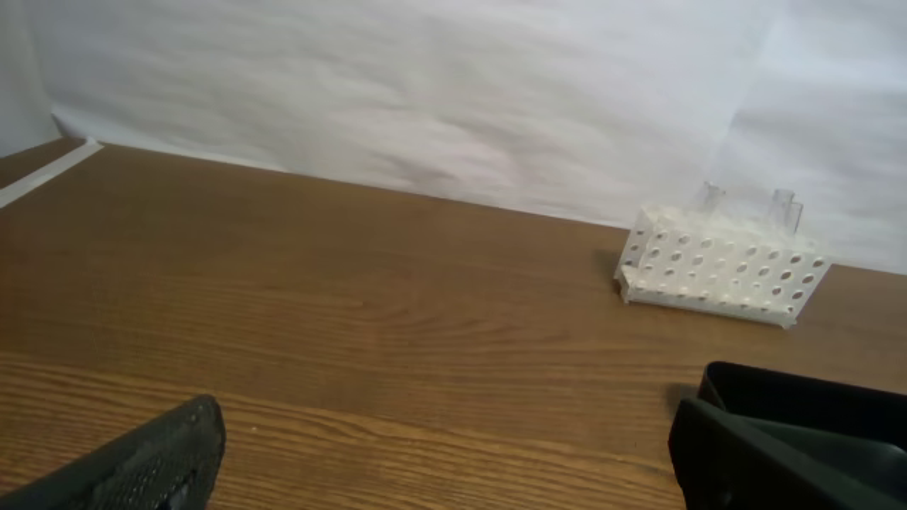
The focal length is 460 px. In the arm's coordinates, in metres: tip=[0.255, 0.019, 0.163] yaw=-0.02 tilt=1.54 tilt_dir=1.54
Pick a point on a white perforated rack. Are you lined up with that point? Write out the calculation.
White perforated rack: at (710, 262)
Where the gripper would land if it went straight down: below the image
Error right in the image ≈ 0.256 m
Error up in the image ≈ 0.335 m
Image right, in the arm's axes = (cos(yaw), sin(yaw)) = (cos(-0.02), sin(-0.02)) = (1.000, -0.020)
Image up, in the arm's axes = (-sin(yaw), cos(yaw)) = (0.020, 1.000)
Move = error right * image right + error up * image up = 0.256 * (1.000, -0.020) + 0.335 * (0.020, 1.000) = (0.263, 0.330) m
Goal = tip + move = (0.255, 0.019) + (0.263, 0.330) = (0.518, 0.349) m
Distance to move = sqrt(0.263^2 + 0.330^2) = 0.422 m
Lined up (within 0.02 m)? 0.422 >= 0.02, so no
